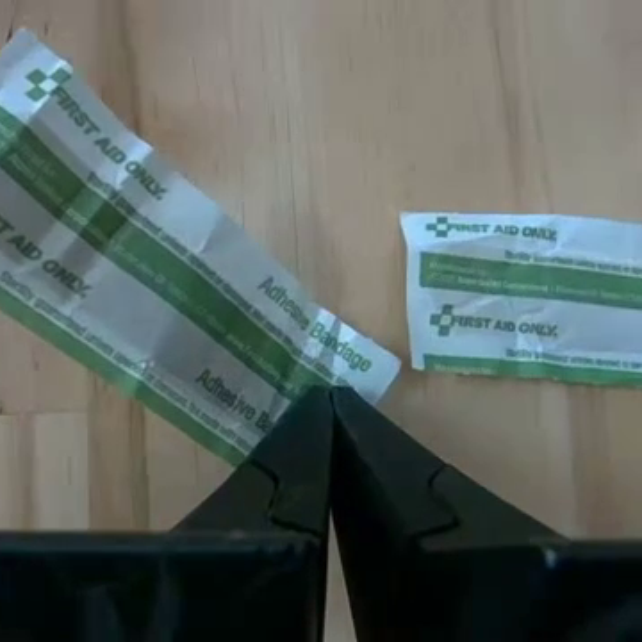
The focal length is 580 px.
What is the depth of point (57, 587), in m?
0.034
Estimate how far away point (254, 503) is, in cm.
6.4
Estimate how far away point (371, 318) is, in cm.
12.6
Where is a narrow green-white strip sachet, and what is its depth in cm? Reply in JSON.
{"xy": [571, 300], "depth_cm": 12.2}
